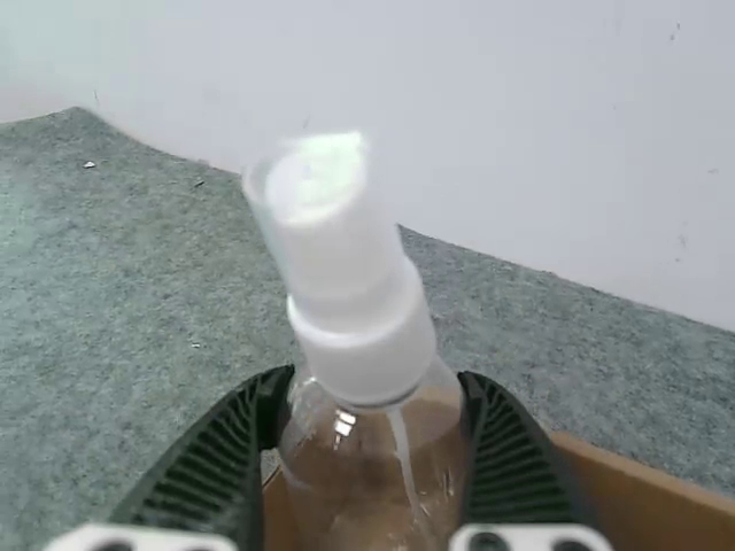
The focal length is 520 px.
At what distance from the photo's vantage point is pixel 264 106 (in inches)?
14.12

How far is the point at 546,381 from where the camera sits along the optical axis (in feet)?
0.785

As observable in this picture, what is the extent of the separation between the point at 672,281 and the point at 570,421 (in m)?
0.102

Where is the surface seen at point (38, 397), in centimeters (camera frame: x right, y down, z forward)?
(-15.3, 5.5, 23.4)

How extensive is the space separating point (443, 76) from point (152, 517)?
10.01 inches

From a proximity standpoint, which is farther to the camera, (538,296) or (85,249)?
(85,249)

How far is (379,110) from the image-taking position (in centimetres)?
30.9

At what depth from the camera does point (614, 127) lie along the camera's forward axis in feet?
0.798

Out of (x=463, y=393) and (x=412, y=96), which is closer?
(x=463, y=393)

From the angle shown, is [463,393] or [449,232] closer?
[463,393]

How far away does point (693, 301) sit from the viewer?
26.7 cm

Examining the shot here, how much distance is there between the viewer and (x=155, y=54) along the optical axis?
1.288 ft

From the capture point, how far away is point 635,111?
0.235 m

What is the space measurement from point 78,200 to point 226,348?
213 millimetres

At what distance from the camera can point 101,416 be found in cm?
22.5

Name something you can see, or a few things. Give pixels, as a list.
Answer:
- bottle [348, 300]

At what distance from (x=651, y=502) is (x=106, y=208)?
0.372 meters

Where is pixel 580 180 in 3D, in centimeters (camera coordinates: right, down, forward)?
(10.3, -4.9, 26.5)
